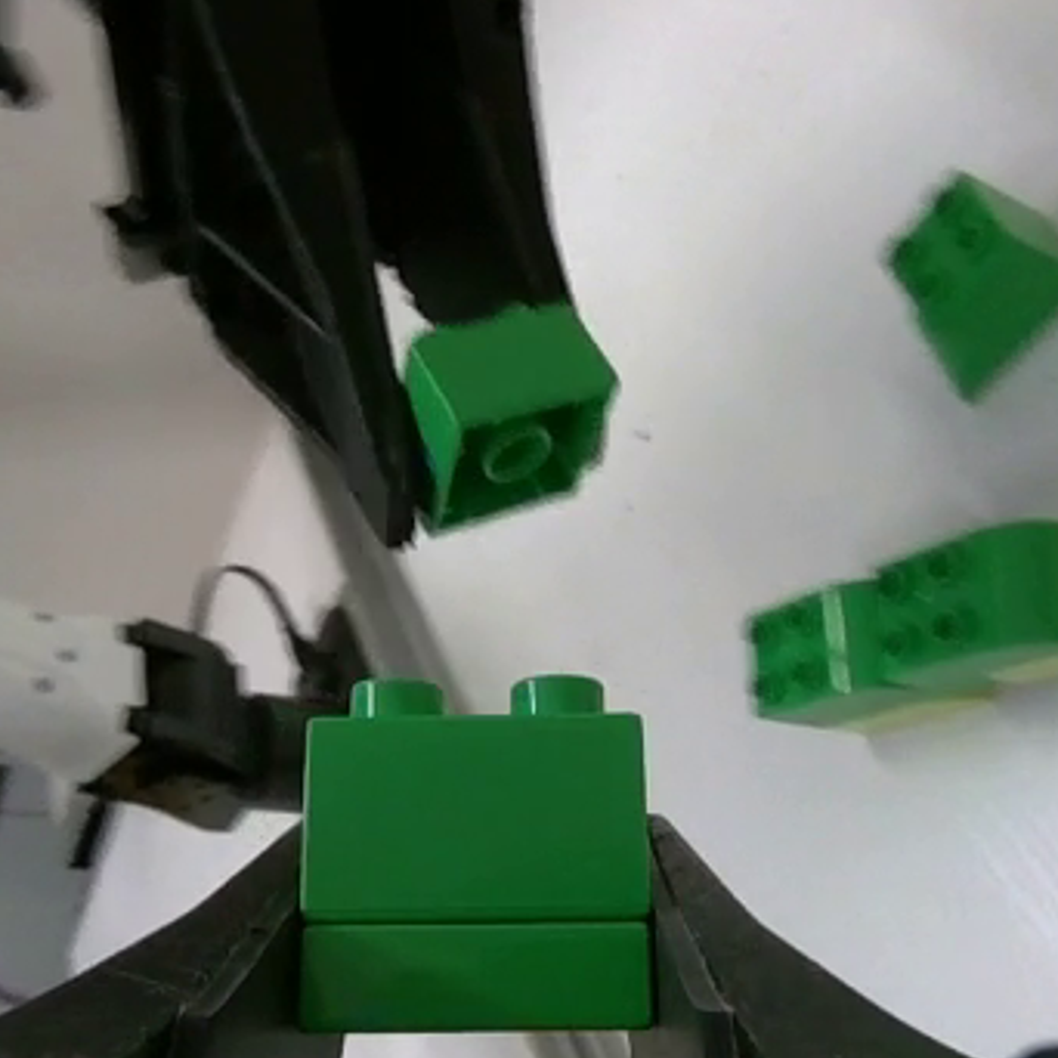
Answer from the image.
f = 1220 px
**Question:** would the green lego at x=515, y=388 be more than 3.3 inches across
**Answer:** No.

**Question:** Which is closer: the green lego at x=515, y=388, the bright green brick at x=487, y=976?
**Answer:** The closer one is the bright green brick.

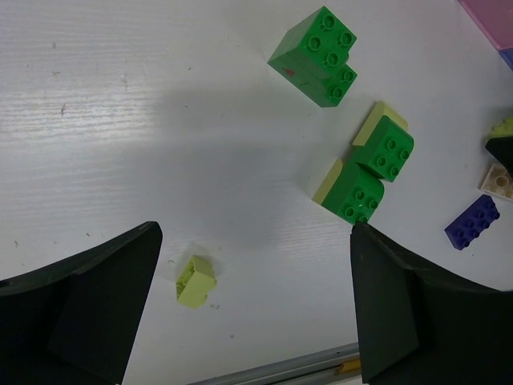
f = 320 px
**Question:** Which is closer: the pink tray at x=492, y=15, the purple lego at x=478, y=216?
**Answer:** The closer one is the pink tray.

